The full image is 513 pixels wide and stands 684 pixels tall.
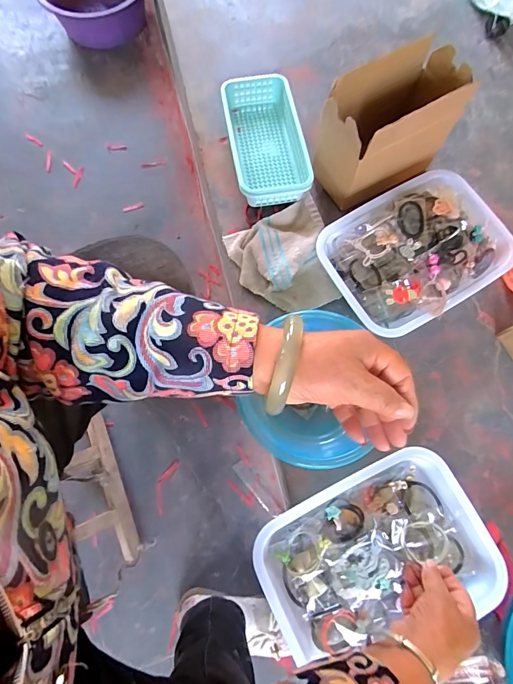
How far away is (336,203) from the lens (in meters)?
0.681

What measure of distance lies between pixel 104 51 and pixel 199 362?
1.173m

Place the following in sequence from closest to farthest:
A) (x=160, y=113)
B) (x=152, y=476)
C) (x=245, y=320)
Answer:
(x=245, y=320) < (x=152, y=476) < (x=160, y=113)

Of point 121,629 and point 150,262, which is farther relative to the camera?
point 121,629

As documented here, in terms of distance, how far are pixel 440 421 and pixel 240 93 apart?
70.0 centimetres

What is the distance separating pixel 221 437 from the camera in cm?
76.4

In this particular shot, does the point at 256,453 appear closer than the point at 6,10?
Yes

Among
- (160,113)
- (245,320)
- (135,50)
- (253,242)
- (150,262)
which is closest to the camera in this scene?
(245,320)

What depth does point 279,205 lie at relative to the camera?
677mm

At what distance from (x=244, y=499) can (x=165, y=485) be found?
0.523 feet

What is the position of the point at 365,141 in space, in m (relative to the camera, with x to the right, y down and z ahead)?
(0.156, -0.287, 0.534)

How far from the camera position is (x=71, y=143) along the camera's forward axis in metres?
0.978

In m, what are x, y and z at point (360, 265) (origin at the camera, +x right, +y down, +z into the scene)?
(0.162, -0.120, 0.585)

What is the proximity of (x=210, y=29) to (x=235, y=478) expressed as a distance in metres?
0.946

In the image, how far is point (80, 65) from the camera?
100.2 cm

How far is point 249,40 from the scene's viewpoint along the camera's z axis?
2.621ft

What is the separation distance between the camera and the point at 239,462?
0.753m

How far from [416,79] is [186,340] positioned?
0.602 metres

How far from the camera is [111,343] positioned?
0.264 m

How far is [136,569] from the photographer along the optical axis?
700mm

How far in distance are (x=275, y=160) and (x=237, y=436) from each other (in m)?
0.540

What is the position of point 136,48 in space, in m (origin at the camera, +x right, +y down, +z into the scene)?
(-0.331, -0.809, 1.029)

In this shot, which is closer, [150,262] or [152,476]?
[150,262]
